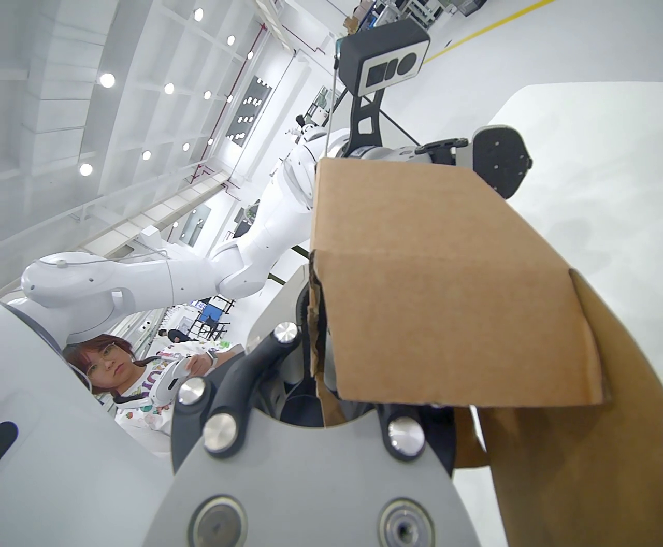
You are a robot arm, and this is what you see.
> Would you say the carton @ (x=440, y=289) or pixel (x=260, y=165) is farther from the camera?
The farther one is pixel (x=260, y=165).
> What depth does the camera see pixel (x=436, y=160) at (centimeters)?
Depth: 21.6 centimeters.
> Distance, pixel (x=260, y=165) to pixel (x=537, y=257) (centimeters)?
My estimate is 667.6 centimeters.
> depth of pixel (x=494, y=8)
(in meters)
2.130 meters, roughly.
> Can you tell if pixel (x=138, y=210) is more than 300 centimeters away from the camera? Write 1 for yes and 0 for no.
1
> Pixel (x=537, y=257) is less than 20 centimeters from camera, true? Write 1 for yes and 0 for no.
1
